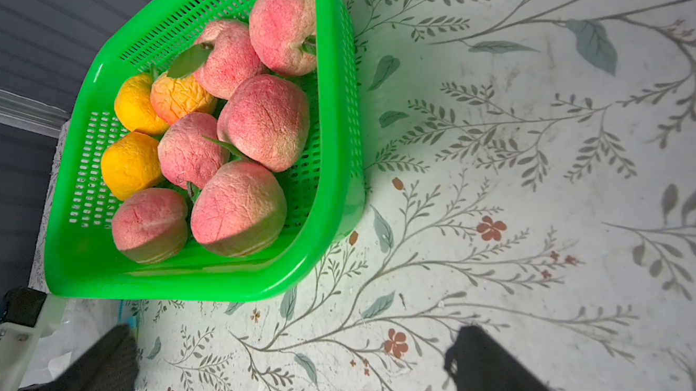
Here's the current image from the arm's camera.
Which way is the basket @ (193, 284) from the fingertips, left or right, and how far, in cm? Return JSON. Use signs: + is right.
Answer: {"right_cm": -6.7}
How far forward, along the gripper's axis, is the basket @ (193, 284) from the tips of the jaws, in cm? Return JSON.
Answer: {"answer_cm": 9.5}
